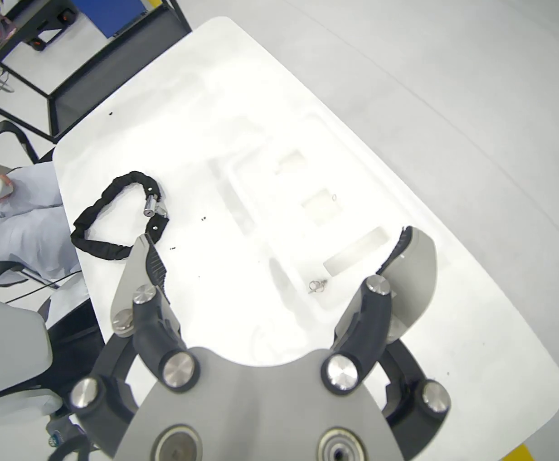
Prompt: Where along the depth axis is the spot at pixel 303,184, counting from the camera (mm)?
Response: 349 mm

Prompt: Determine the distance from the spot at pixel 444,173 to the spot at pixel 419,60. Report lengths in mm.
Response: 625 mm

Prompt: Measure the straight-line distance from the spot at pixel 128,307 to the spot at pixel 383,201. Report lengths in mm.
Response: 328 mm

Prompt: closer one? the spot at pixel 444,173 / the spot at pixel 128,307
Response: the spot at pixel 128,307

Prompt: Measure the straight-line distance from the spot at pixel 43,276 to the spot at pixel 303,184. Report lengths in mm.
Response: 837 mm

Prompt: Which has the larger distance to the camera, the spot at pixel 383,201 or the spot at pixel 419,60?
Response: the spot at pixel 419,60

Prompt: Which is nearest the camera out of the spot at pixel 420,34 and the spot at pixel 43,276?
Response: the spot at pixel 43,276

